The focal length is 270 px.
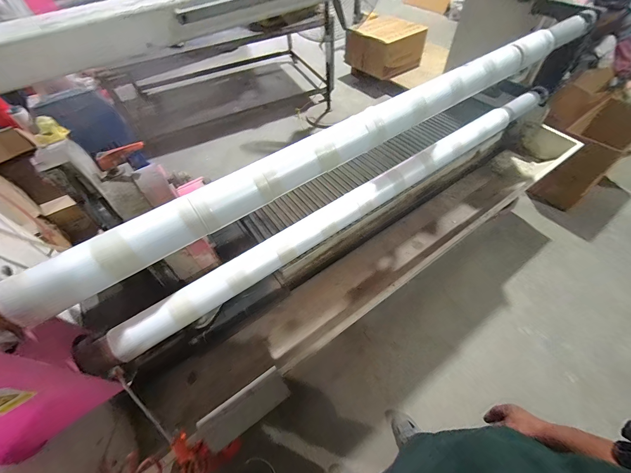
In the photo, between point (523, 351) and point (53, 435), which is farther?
point (523, 351)

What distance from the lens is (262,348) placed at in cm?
108.1

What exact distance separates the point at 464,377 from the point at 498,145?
140.3 centimetres

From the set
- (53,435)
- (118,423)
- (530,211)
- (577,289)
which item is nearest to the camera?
(53,435)

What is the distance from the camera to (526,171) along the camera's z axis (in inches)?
62.98

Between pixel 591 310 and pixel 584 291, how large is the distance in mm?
109

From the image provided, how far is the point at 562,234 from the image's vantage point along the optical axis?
1.79 meters

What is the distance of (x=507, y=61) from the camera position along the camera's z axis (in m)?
0.80

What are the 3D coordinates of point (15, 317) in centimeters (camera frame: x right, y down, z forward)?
(-46.4, 12.5, 42.0)

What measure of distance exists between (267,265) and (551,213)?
6.905ft

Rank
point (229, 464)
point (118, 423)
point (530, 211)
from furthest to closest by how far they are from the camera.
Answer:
point (530, 211)
point (229, 464)
point (118, 423)

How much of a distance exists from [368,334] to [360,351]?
0.09 metres

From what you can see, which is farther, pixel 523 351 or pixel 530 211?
pixel 530 211

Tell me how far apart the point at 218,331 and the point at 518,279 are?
1.67m

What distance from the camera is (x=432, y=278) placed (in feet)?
4.98

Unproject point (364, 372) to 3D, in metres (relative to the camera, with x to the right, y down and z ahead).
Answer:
(0.236, 0.651, 1.298)

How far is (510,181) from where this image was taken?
1472mm

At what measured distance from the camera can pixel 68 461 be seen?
0.65m

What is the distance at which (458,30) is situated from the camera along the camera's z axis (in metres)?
1.72

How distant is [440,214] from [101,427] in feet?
5.20

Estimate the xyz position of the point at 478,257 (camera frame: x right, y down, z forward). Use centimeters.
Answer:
(98.1, 12.8, 162.9)

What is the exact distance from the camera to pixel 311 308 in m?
1.13

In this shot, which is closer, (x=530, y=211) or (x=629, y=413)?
(x=629, y=413)
